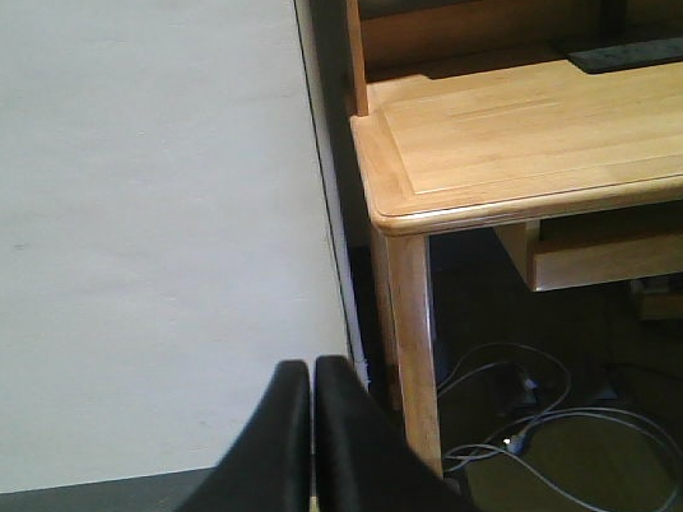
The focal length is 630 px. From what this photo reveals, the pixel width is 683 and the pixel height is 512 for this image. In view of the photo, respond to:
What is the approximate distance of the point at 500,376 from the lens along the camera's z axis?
1.453 metres

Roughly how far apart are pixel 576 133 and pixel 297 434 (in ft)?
2.222

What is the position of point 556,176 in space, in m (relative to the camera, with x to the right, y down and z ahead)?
(0.205, -0.076, 0.619)

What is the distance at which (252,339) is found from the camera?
1.027 meters

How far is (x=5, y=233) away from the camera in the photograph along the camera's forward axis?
903 millimetres

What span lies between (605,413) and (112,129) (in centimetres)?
111.0

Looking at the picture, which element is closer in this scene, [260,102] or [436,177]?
[436,177]

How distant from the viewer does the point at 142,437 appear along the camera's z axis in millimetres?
1131

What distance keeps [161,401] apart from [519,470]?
2.270ft

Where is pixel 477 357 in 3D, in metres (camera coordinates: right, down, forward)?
(0.323, 0.242, 1.537)

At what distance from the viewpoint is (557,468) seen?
1251 millimetres

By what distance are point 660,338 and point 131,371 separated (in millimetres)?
1181

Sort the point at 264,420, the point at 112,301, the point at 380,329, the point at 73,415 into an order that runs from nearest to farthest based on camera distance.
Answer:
1. the point at 264,420
2. the point at 112,301
3. the point at 73,415
4. the point at 380,329

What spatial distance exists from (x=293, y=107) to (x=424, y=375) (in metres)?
0.382

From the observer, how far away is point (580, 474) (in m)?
1.234

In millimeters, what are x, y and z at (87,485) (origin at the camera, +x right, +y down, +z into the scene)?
(-480, 435, 1186)

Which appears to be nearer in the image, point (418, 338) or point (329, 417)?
point (329, 417)

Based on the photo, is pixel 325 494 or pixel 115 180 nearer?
pixel 325 494

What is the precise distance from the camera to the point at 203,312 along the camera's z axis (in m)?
0.994

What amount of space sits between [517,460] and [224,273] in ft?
2.340

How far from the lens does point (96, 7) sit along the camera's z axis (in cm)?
75.0

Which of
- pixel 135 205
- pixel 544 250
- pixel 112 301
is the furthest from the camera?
pixel 112 301

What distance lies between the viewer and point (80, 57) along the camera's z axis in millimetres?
780
